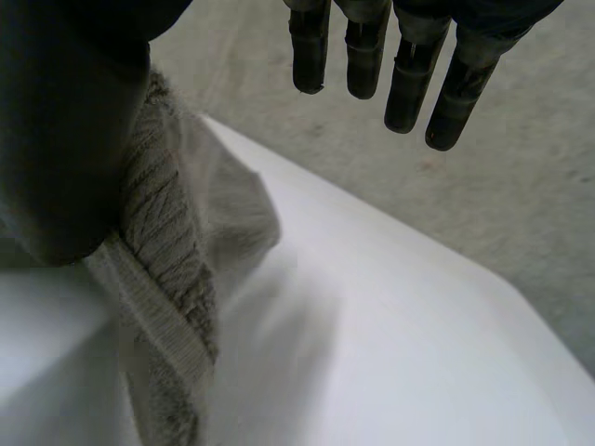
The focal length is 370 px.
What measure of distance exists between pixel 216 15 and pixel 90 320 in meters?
0.628

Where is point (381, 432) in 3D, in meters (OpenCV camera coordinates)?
(0.044, 0.107, 0.182)

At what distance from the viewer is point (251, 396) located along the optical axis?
0.166 meters

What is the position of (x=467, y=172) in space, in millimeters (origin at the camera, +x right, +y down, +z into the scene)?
(297, -82, 627)

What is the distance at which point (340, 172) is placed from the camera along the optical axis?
67.0 cm

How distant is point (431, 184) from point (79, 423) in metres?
0.623

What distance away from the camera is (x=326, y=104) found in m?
0.642

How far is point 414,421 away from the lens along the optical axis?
0.655 ft

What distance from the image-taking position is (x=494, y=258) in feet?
2.158

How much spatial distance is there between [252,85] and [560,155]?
532 mm

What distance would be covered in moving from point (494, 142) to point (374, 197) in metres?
0.216

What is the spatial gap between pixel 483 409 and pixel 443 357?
43 mm

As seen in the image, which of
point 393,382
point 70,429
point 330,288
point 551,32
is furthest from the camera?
point 551,32

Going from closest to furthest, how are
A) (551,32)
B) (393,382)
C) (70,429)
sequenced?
(70,429), (393,382), (551,32)

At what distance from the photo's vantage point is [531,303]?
0.666m

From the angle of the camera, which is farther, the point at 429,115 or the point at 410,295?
the point at 429,115

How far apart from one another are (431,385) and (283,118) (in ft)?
1.733

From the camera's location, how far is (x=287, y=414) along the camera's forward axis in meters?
0.165

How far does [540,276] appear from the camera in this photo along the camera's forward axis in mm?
649

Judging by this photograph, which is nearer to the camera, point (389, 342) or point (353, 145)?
point (389, 342)

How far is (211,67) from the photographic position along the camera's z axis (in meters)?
0.664

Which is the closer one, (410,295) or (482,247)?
(410,295)

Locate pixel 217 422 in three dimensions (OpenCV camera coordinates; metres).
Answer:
(-0.031, 0.082, 0.147)
